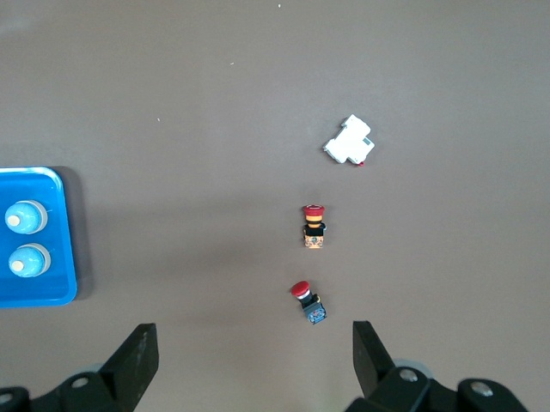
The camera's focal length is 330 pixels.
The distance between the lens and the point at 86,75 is fifty-nine centimetres.
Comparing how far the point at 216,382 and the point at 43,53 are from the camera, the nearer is the point at 43,53.
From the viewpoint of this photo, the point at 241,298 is sixty-six centimetres away.
